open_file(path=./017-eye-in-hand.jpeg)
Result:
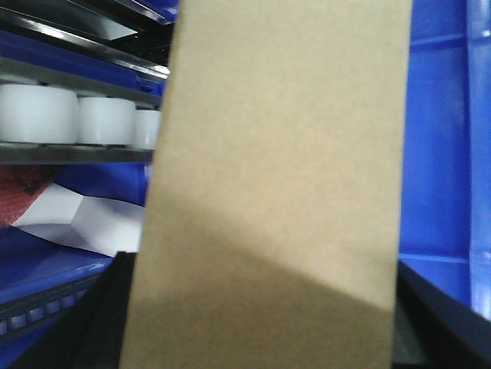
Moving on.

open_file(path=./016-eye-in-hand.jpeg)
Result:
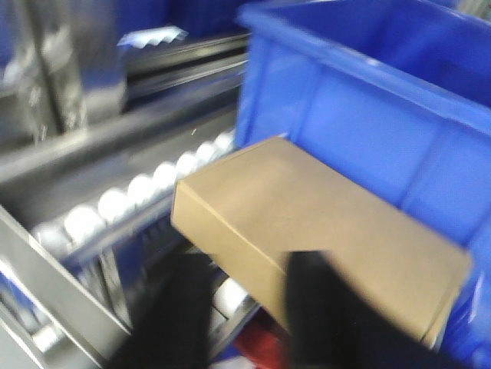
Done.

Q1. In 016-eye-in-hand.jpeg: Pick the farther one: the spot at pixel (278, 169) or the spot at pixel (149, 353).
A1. The spot at pixel (278, 169)

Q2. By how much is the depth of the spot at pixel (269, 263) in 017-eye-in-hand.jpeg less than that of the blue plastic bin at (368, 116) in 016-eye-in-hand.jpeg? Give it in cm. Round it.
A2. 29 centimetres

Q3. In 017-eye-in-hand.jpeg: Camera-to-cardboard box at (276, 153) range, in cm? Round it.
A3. Approx. 8 centimetres

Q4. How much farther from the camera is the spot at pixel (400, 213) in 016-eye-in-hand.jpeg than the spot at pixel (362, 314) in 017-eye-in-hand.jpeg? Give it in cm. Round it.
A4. 30 centimetres

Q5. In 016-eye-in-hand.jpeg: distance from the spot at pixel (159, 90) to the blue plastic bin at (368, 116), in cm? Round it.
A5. Approx. 31 centimetres

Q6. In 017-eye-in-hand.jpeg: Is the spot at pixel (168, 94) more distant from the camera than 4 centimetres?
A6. Yes

